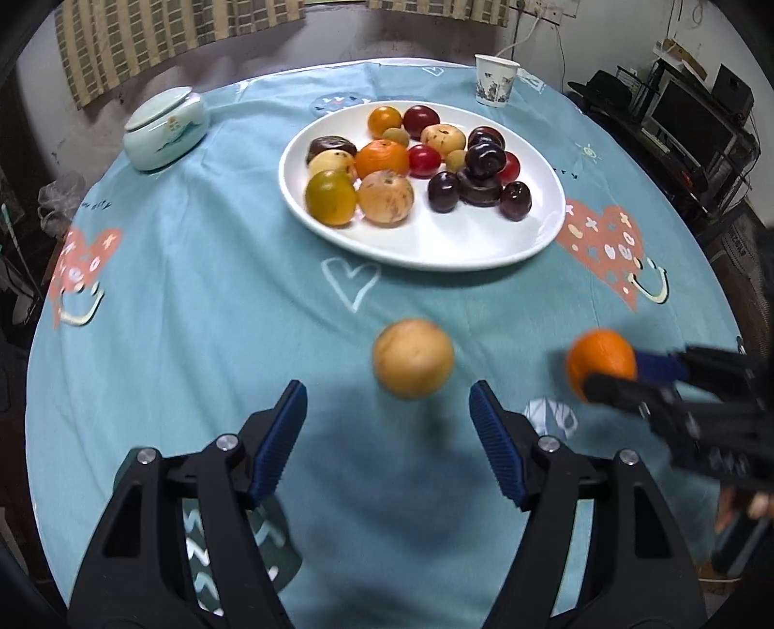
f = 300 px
Measured from the camera, the farther of the round tan fruit and the lidded pale green ceramic bowl is the lidded pale green ceramic bowl.
The paper cup appears at a camera distance of 0.331 m.
From the image, the width of the round tan fruit is estimated at 0.045 m.
